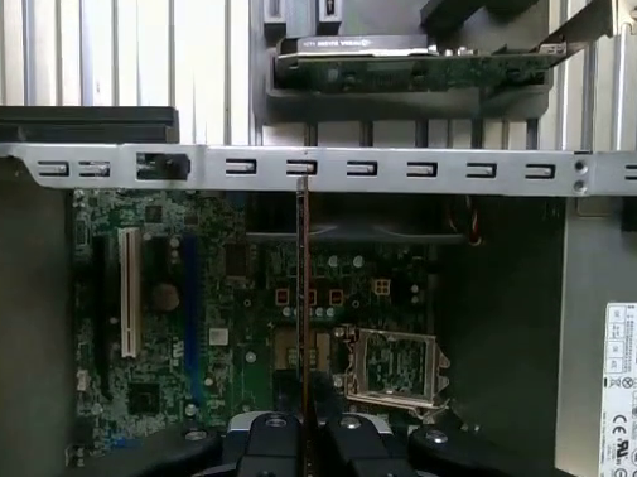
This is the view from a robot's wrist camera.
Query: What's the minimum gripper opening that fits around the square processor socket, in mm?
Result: 61 millimetres
